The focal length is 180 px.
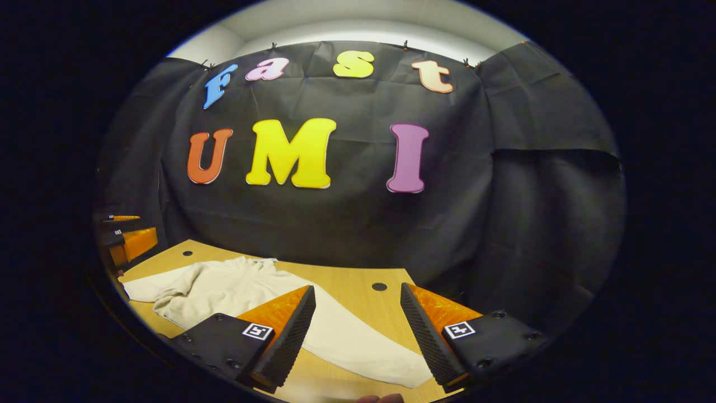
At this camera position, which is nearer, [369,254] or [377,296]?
[377,296]

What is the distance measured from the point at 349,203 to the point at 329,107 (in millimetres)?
463

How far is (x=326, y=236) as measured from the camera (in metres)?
0.691

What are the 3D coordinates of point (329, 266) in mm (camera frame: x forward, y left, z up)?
(711, 121, -284)

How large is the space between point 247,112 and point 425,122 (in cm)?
80.3

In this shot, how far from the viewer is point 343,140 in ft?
2.125

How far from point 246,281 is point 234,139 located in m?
0.664

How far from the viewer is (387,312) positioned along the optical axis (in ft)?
1.382

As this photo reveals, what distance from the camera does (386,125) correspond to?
2.139 ft

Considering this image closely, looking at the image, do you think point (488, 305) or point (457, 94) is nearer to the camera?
point (488, 305)

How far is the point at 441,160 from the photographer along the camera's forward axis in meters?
0.671

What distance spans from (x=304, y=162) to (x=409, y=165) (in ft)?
1.335

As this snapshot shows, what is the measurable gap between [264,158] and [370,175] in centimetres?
43.6

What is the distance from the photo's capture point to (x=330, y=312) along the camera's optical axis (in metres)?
0.406

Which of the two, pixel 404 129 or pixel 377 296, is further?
pixel 404 129

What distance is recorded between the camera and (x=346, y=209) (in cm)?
67.6

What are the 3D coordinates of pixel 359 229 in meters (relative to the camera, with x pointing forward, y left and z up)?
(0.694, -0.005, -0.102)

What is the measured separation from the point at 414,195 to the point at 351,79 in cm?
66.7

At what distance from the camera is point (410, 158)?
0.663 m

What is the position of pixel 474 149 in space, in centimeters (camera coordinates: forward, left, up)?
(66.5, -53.5, 30.0)

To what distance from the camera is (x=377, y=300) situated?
477 mm
